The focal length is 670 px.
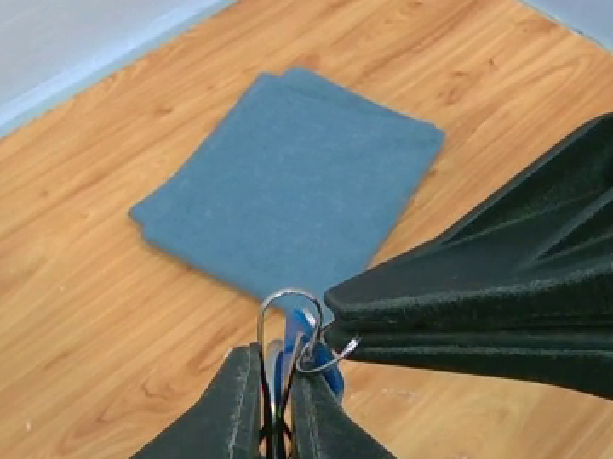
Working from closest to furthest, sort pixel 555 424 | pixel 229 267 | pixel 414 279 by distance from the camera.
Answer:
pixel 414 279 → pixel 555 424 → pixel 229 267

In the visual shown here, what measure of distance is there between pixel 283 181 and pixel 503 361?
20.03 inches

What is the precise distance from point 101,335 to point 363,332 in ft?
1.500

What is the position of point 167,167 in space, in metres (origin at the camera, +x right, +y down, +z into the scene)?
(-0.135, -0.060, 0.651)

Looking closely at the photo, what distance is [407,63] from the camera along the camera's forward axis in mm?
731

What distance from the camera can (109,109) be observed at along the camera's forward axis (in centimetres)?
70.1

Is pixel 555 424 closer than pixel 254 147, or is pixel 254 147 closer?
pixel 555 424

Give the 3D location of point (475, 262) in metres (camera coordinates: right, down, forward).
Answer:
(0.032, 0.006, 0.128)

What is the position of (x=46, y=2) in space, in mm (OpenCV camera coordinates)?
(-259, -226, 671)

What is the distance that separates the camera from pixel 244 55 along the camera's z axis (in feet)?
2.446

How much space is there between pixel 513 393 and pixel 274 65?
0.425 metres

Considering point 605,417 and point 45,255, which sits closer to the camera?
point 605,417

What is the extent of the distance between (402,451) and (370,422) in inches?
1.26

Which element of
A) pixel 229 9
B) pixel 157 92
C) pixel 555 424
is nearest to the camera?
pixel 555 424

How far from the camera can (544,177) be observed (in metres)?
0.144

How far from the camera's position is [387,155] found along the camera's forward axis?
62.6 cm

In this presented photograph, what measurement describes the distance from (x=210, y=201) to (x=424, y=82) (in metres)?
0.268

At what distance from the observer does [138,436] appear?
49.1 cm

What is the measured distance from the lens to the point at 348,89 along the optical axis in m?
0.710

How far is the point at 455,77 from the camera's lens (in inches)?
28.20

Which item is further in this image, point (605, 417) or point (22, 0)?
point (22, 0)

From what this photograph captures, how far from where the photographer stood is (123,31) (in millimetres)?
753

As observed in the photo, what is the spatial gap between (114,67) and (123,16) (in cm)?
5.6
